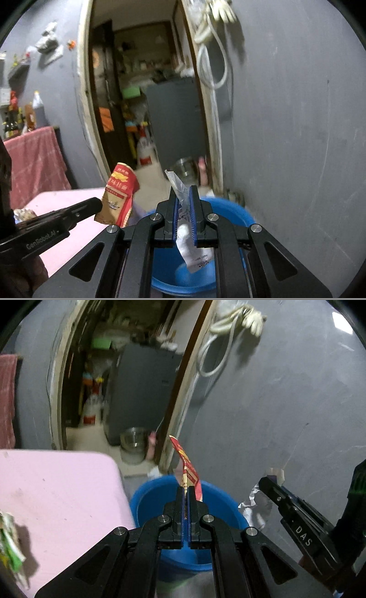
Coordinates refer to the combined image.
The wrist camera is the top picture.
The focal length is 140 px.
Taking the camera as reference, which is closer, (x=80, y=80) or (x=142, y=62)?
(x=80, y=80)

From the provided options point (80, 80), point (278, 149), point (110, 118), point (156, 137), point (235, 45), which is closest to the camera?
point (278, 149)

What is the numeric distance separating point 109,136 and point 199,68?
127.1 centimetres

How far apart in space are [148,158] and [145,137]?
0.258m

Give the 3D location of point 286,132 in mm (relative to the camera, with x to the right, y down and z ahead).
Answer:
(371, -74, 391)

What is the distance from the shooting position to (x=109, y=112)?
136.7cm

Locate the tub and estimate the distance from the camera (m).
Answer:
[231,206], 0.305 m

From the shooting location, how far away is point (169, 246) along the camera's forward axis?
2.57 inches

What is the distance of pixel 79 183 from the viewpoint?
0.732m

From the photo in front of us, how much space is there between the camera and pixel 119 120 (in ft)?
4.635

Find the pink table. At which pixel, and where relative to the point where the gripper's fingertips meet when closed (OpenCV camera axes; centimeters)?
(84,234), offset (-17.7, 11.0, 4.9)

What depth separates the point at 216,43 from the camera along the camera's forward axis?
1.916 feet

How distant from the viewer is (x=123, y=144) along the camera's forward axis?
1.487 m

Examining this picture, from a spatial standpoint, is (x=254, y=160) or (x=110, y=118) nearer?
(x=254, y=160)

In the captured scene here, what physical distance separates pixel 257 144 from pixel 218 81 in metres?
0.398

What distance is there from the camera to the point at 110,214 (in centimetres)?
13.9

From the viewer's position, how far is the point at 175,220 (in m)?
0.078

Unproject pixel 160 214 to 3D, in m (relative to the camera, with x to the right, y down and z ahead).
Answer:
(-0.013, 0.038, 0.080)

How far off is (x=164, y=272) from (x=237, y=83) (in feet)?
2.717
